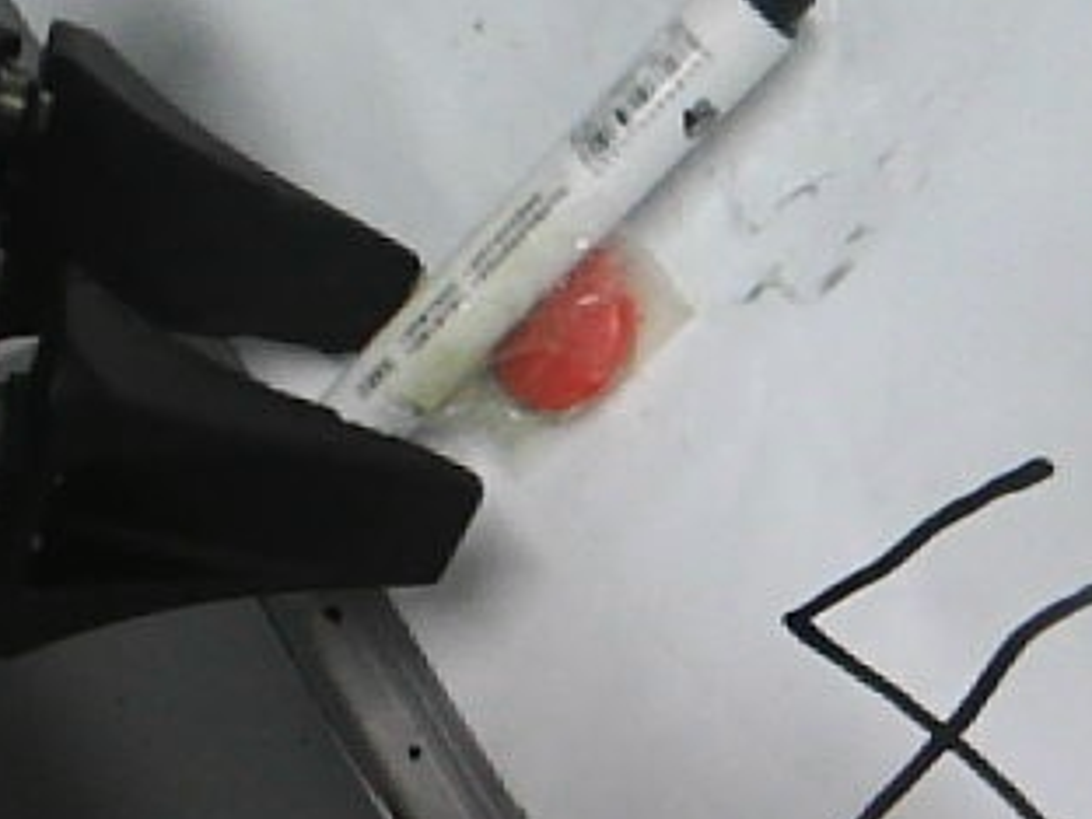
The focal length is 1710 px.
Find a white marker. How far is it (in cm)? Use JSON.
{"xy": [729, 33], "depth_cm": 25.5}
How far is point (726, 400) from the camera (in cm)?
27.6
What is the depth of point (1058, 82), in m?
0.245
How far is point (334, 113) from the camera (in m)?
0.332
